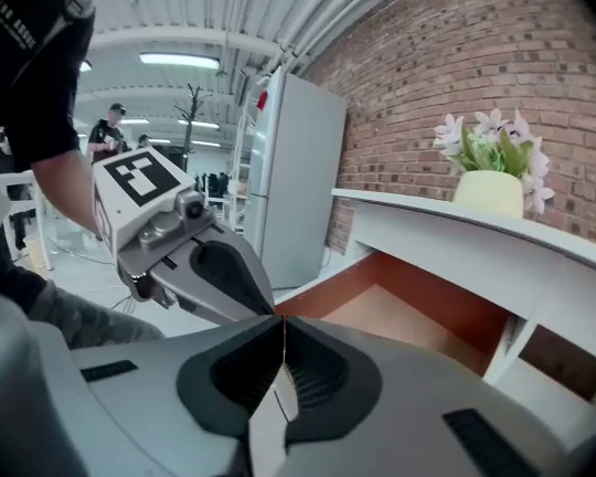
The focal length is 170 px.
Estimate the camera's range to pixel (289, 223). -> Close to 113.6 cm.
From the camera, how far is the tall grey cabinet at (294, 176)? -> 104.6 cm or so.
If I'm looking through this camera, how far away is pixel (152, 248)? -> Roughly 11.2 cm from the viewpoint.
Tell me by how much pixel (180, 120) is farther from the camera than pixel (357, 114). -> Pixel (180, 120) is 257.6 cm farther back.
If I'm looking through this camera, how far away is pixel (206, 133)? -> Roughly 456.6 cm.
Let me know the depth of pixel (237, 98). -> Close to 278.0 cm.
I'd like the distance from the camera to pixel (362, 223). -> I'd say 32.4 cm.
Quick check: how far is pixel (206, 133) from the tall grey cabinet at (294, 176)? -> Close to 559.4 cm.
